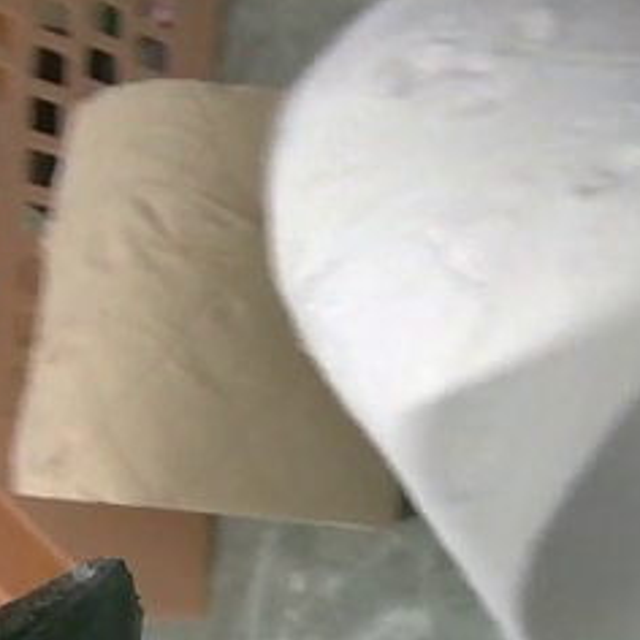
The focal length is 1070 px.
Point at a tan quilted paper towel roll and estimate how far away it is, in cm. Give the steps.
Position in the image: (177, 394)
Endpoints: (204, 510), (245, 89)
Size in the image = sqrt((245 - 204)^2 + (510 - 89)^2) = 423 px
True size ≈ 10.4 cm
Depth = focal length * true size / size in the image = 1070 * 10.4 / 423 = 26.3 cm
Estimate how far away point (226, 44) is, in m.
0.437
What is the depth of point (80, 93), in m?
0.401
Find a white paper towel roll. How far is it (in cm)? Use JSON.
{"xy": [562, 280], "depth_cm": 13.8}
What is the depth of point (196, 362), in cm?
25.6
